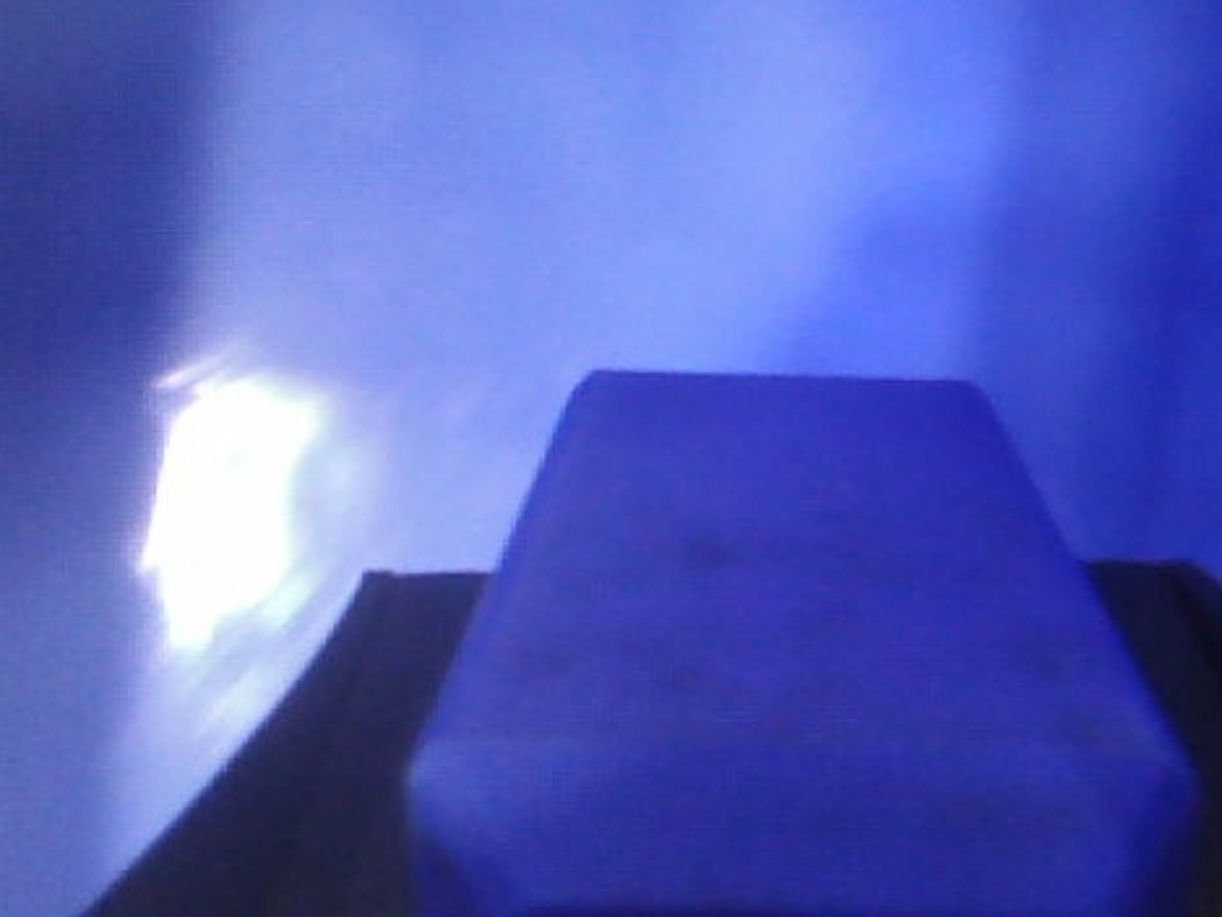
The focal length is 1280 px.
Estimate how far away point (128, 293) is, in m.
0.205
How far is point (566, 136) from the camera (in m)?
0.209
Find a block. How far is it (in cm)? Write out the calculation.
Position in the image: (793, 702)
Edge pixels: (449, 673), (1134, 673)
Apparent span = 1134 - 449 = 685 px
Actual span: about 3.9 cm
Distance = focal length * actual span / apparent span = 1280 * 3.9 / 685 = 7.3 cm
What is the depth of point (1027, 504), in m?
0.095
